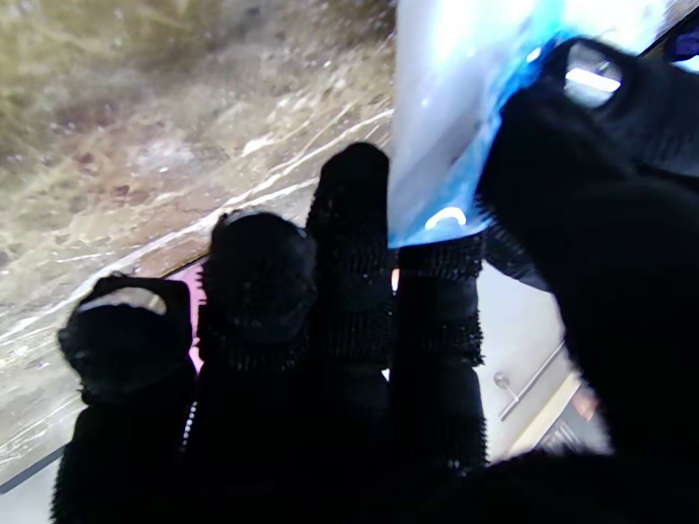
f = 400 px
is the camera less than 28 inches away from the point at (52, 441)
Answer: yes
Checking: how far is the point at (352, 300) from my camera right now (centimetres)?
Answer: 8.9 centimetres
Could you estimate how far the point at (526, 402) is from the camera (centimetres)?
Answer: 74.4 centimetres
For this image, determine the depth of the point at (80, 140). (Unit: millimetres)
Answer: 80 millimetres
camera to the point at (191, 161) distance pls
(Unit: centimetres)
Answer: 11.1 centimetres
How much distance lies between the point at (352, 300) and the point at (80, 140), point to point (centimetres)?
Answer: 6.7 centimetres
